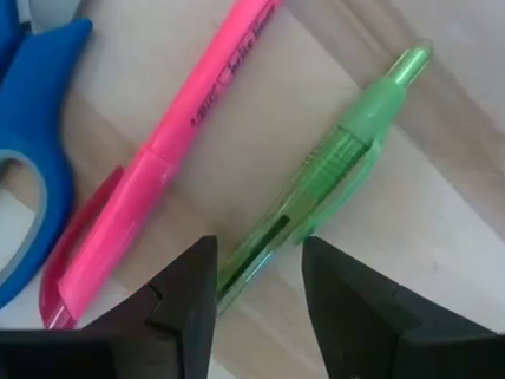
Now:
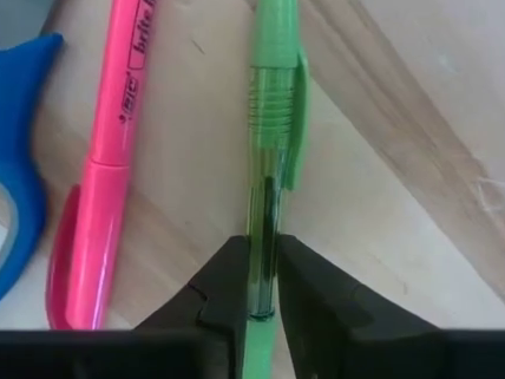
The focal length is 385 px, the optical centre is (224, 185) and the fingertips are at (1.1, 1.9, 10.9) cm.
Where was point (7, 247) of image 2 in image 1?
[35, 228]
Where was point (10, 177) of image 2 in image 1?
[41, 159]
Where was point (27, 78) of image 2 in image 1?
[59, 61]
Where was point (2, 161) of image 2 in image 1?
[34, 143]
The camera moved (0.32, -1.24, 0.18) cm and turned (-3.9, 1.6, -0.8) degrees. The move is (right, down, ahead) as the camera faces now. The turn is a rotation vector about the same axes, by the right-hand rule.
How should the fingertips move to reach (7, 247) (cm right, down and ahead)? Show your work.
Same point in image 1: (35, 228)
Lens distortion: small
Without the rotation = (35, 228) rotated by (3.9, -1.6, 0.8) degrees = (22, 199)
Shift in y = 199 − 247 = -48 px
Pixels from centre = 199 − 185 = 14 px
Depth = (focal length × move down − pixels from centre × move ahead) / shift = (385 × (-1.24) − 14 × 0.18) / (-48) = (-477.4 − 2.52) / (-48) = -479.92 / (-48) = 10.0 cm
Right of the camera = (x − centre x) × depth / focal length = (7 − 224) × 10.0 / 385 = -5.6 cm
Down from the camera = (y − centre y) × depth / focal length = (247 − 185) × 10.0 / 385 = 1.6 cm
From the fingertips = (right, down, depth) − fingertips = (-5.6, 1.6, 10.0) − (1.1, 1.9, 10.9) = (-6.7, -0.3, -0.9) cm
If I closed now, would that point be between the fingertips? no
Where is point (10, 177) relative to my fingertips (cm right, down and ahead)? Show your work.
Same point in image 1: (41, 159)
Lens distortion: small
Without the rotation = (41, 159) rotated by (3.9, -1.6, 0.8) degrees = (27, 129)
Shift in y = 129 − 177 = -48 px
Pixels from centre = 129 − 185 = -56 px
Depth = (focal length × move down − pixels from centre × move ahead) / shift = (385 × (-1.24) − (-56) × 0.18) / (-48) = (-477.4 − (-10.08)) / (-48) = -467.32 / (-48) = 9.7 cm
Right of the camera = (x − centre x) × depth / focal length = (10 − 224) × 9.7 / 385 = -5.4 cm
Down from the camera = (y − centre y) × depth / focal length = (177 − 185) × 9.7 / 385 = -0.2 cm
From the fingertips = (right, down, depth) − fingertips = (-5.4, -0.2, 9.7) − (1.1, 1.9, 10.9) = (-6.5, -2.1, -1.2) cm
If I closed now, would that point be between the fingertips? no
